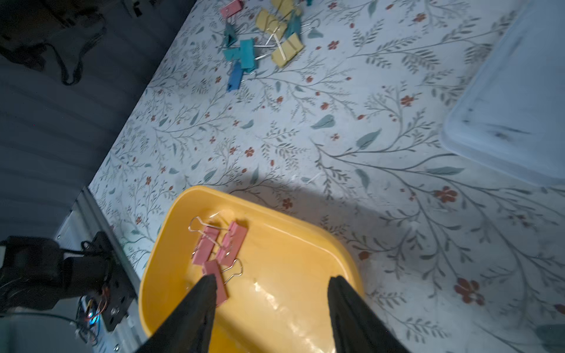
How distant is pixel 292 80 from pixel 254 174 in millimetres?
157

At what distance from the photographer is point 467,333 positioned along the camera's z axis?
15.6 centimetres

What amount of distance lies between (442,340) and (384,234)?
8.4 cm

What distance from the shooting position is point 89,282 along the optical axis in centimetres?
34.8

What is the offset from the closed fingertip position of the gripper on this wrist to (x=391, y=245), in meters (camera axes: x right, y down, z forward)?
(0.116, 0.016, 0.101)

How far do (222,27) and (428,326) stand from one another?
1.980 ft

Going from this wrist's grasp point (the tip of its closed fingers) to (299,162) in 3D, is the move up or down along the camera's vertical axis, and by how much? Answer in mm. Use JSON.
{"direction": "up", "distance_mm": 64}

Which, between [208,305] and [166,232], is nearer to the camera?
[208,305]

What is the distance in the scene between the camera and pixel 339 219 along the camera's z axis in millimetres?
226

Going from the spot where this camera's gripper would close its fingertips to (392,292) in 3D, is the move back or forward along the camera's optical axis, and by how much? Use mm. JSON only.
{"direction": "forward", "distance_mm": 90}

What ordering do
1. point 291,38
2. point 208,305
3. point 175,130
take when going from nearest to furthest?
point 208,305 → point 291,38 → point 175,130

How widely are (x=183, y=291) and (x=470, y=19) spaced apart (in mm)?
478

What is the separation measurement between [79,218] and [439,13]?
829 millimetres

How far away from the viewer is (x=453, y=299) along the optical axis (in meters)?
0.165

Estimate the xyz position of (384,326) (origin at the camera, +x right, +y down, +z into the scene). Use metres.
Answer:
(0.035, 0.046, 0.063)

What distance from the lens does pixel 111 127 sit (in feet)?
1.879

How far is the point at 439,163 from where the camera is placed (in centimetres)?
19.8

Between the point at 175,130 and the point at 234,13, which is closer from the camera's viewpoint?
the point at 175,130

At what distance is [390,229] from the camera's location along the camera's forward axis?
0.200 meters

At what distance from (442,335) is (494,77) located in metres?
0.209

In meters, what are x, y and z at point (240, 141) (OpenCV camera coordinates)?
(-0.057, -0.051, 0.337)

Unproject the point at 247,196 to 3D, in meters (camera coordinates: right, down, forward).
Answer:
(-0.039, 0.032, 0.294)

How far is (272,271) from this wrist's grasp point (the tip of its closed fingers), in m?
0.157

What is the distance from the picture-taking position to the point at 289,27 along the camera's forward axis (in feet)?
1.136

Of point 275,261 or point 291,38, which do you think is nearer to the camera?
point 275,261

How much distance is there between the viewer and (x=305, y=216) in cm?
24.5

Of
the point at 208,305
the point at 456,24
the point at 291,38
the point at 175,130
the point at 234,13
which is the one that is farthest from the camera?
the point at 234,13
